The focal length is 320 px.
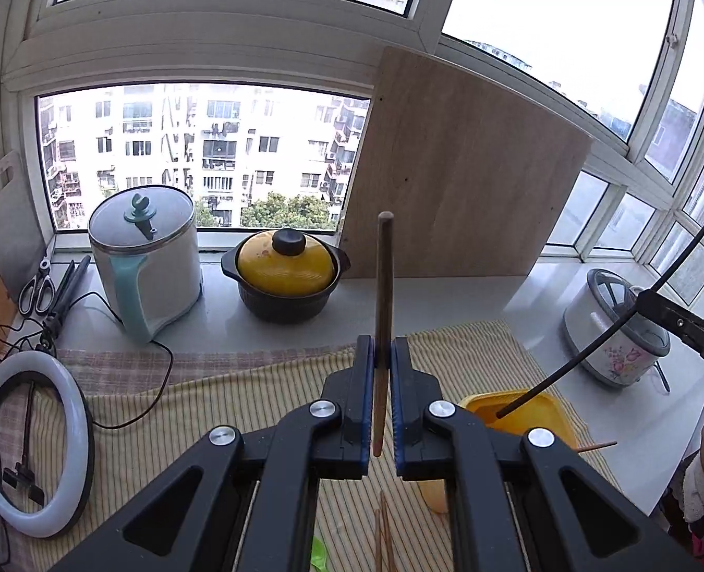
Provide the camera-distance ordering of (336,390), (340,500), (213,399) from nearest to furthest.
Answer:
1. (336,390)
2. (340,500)
3. (213,399)

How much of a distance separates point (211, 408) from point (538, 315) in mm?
687

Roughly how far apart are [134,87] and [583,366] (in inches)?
39.71

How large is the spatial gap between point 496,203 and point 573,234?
619mm

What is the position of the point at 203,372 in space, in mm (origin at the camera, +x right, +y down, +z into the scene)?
(-200, 117, 389)

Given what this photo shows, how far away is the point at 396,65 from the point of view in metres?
0.376

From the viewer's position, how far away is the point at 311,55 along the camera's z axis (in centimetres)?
35.6

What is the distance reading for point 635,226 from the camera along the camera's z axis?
110.8 centimetres

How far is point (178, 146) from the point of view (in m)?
0.453

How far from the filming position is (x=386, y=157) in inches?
18.63

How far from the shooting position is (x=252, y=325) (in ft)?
1.552

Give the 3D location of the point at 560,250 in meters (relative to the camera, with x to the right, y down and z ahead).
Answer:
(0.716, -0.114, 0.938)

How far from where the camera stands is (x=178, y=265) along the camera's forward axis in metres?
0.387

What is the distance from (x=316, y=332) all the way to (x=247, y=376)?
0.137m

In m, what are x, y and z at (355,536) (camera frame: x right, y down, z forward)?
(-0.003, 0.278, 0.276)

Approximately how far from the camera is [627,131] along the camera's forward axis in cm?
67.6

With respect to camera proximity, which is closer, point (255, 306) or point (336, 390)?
point (336, 390)

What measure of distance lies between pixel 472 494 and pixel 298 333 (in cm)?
44.6

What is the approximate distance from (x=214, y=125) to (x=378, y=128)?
27.2 cm

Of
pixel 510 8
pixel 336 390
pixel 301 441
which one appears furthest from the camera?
pixel 510 8

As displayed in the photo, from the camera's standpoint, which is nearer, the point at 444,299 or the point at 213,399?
the point at 213,399

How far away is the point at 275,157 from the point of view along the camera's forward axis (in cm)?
52.2

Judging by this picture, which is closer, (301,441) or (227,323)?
(301,441)
